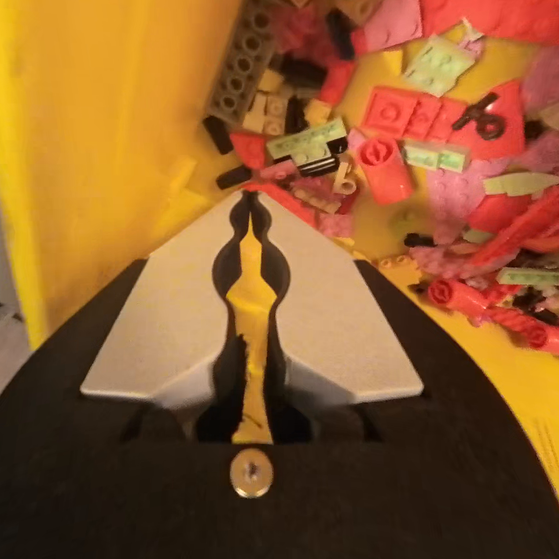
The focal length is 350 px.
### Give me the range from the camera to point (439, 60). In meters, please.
Close to 0.111 meters.

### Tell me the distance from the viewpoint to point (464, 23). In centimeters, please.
It's about 10.2 centimeters away.

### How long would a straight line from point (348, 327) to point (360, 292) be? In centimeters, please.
They're about 1.2 centimeters apart.

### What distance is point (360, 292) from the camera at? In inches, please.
It's roughly 3.5 inches from the lens.

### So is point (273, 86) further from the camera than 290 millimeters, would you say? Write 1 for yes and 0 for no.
0

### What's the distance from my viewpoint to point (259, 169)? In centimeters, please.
About 15.5 centimeters from the camera.

